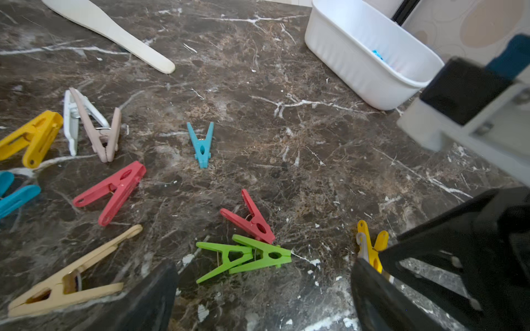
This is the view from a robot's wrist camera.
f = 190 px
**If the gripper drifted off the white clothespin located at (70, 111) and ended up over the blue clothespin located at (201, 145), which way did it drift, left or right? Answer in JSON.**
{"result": "right"}

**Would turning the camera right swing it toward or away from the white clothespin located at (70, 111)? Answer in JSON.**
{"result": "away from"}

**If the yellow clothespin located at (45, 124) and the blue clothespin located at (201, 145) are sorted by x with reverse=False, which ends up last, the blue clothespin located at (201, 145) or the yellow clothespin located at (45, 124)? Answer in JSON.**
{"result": "the blue clothespin"}

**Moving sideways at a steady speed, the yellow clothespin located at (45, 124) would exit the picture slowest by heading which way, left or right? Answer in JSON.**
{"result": "right"}

